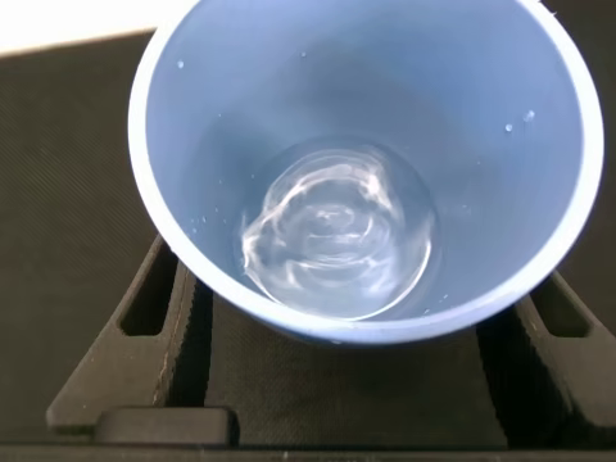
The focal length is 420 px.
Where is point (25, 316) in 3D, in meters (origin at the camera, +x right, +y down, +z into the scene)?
(-0.135, 0.041, 0.193)

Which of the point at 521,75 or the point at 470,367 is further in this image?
the point at 470,367

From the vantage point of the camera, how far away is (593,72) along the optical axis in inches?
8.86

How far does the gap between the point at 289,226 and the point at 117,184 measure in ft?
0.392

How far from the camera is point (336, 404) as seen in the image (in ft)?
0.575

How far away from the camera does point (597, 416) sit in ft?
0.221

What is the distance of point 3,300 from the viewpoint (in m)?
0.197

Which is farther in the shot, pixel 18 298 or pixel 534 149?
pixel 18 298

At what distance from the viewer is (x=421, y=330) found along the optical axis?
6.2cm

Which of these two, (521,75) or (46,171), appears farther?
(46,171)

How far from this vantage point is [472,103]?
10.7 centimetres

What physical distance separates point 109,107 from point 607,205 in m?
0.268

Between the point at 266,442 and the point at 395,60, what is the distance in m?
0.151

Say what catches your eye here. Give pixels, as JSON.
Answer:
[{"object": "water", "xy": [339, 231]}, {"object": "blue cup", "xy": [365, 116]}]

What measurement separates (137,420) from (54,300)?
0.161 meters

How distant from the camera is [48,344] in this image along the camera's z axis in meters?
0.188

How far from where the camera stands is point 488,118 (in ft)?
0.343

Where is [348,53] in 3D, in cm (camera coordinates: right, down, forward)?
(1.1, -4.9, 11.4)
